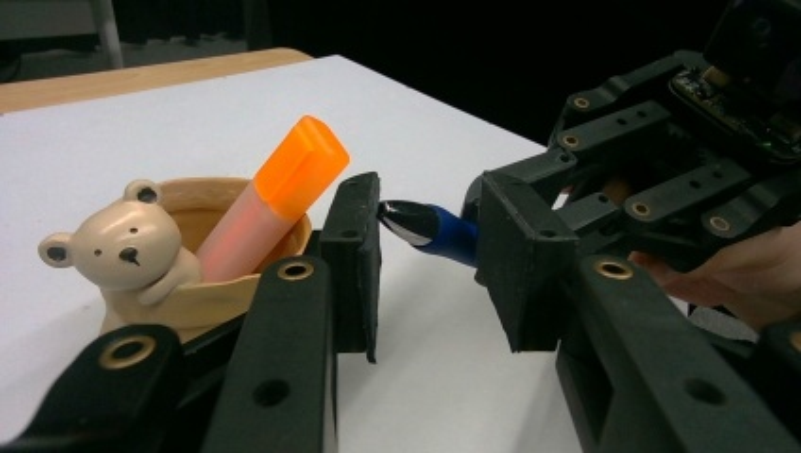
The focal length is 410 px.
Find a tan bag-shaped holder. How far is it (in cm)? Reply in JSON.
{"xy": [204, 304], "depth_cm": 14.0}
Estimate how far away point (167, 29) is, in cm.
207.3
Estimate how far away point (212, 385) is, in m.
0.065
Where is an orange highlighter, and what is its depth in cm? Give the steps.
Location: (301, 168)
Opposite edges: (247, 187), (291, 226)
Size in the image = sqrt((291 - 247)^2 + (226 - 187)^2) = 59 px
Physical size ≈ 2.4 cm
Depth = focal length * physical size / size in the image = 410 * 2.4 / 59 = 16.7 cm
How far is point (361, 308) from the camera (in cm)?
8.2
